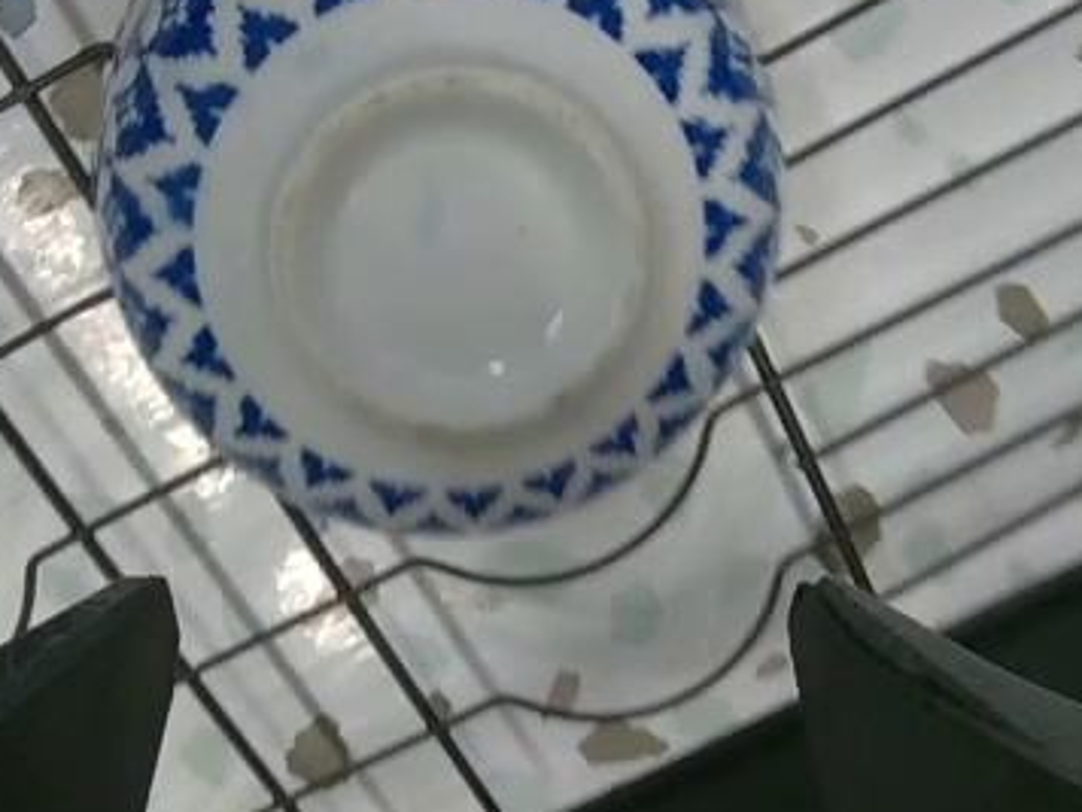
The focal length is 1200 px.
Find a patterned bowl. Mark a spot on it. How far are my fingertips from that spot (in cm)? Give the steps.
Where the fingertips would meet: pixel (477, 607), depth ≈ 14.9 cm
Patterned bowl: pixel (436, 187), depth ≈ 15.2 cm
Forward = object depth − fingertip depth = 15.2 − 14.9 = 0.3 cm
Right of the fingertips ≈ -0.5 cm
Down from the fingertips ≈ -5.3 cm
Distance = √(forward² + right² + down²) = √(0.3² + (-0.5)² + (-5.3)²) = 5.3 cm
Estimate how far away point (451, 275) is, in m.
0.155
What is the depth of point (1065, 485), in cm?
26.1
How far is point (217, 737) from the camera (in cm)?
26.7
